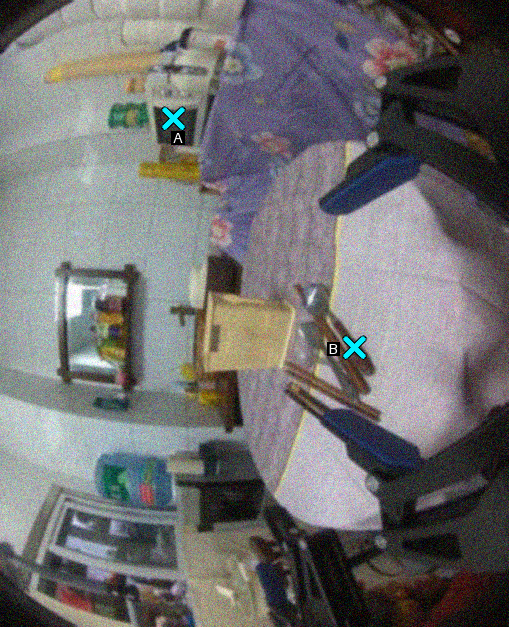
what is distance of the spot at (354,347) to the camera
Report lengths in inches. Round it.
Maybe 10in.
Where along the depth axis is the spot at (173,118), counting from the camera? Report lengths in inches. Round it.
About 28in from the camera.
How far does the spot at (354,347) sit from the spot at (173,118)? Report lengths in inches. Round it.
Roughly 42in.
